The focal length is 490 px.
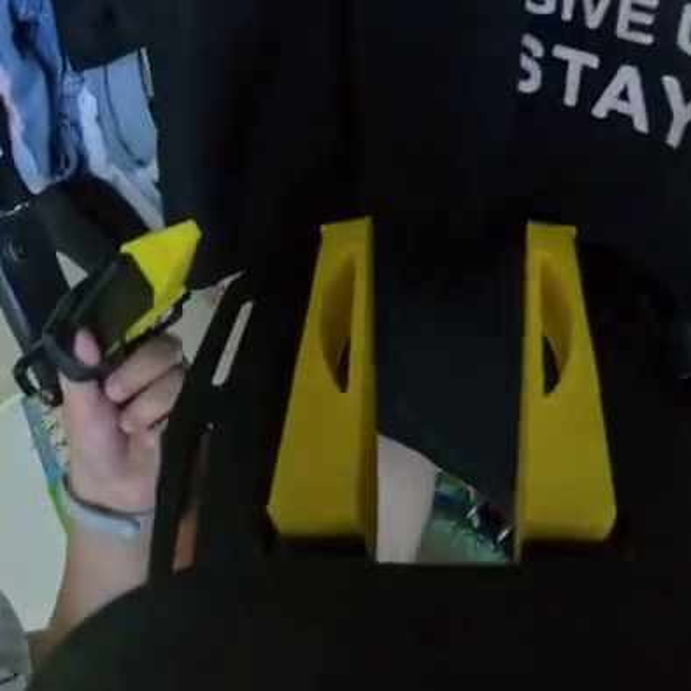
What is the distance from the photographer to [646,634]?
0.044 metres

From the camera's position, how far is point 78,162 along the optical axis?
0.450m

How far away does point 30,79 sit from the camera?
35.9cm

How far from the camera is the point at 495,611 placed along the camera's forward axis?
0.050m

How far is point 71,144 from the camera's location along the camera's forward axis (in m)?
0.434

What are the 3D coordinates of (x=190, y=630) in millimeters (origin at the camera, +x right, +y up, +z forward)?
(-19, -34, 55)

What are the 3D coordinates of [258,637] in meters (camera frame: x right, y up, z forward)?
(-0.011, -0.033, 0.053)

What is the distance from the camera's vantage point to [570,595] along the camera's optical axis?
50 mm

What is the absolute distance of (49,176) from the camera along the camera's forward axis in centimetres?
43.5

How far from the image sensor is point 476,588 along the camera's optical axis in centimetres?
5.3

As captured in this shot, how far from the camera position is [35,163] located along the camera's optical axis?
1.377 ft

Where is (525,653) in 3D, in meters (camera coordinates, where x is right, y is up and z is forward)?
(0.017, -0.034, 0.047)
